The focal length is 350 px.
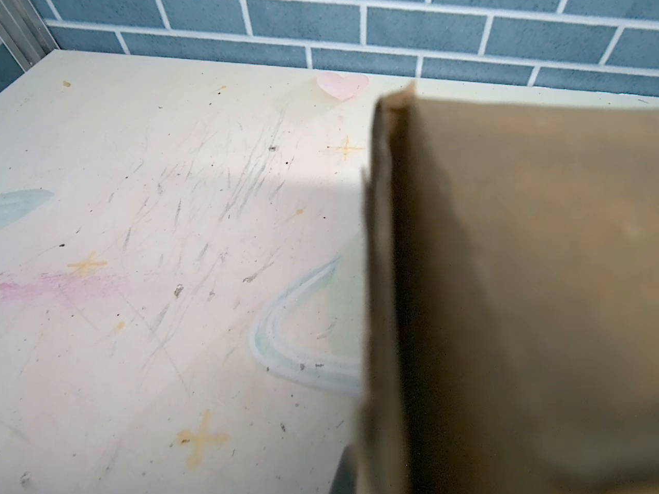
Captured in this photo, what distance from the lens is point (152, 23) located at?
1.391 feet

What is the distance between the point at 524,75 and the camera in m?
0.369

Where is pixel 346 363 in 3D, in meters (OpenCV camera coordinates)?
(0.011, 0.060, 0.190)

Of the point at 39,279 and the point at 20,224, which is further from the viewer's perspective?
the point at 20,224

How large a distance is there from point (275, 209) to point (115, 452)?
0.519ft

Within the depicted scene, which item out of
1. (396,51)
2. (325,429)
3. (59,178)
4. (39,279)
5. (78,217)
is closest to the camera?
(325,429)

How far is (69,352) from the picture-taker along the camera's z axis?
211mm

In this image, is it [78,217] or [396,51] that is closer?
[78,217]

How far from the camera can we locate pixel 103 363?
8.06 inches

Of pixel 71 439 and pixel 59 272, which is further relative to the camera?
pixel 59 272

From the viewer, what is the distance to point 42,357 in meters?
0.211

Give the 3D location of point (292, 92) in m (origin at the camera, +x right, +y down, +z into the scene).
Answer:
(-0.033, -0.141, 0.354)

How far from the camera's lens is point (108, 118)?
0.345 meters

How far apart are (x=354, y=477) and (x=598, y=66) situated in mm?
451

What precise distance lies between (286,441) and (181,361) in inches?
2.88

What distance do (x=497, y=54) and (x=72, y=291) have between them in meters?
0.423

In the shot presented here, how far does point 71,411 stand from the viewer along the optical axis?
0.191 metres

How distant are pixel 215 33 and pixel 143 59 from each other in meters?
0.080

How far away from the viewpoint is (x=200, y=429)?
7.04 inches

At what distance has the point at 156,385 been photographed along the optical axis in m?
0.194

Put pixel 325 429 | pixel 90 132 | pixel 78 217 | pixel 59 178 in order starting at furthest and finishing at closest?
pixel 90 132 → pixel 59 178 → pixel 78 217 → pixel 325 429

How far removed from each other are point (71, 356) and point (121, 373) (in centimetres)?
3.2

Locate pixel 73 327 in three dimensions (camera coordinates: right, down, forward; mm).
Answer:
(-146, 44, 220)
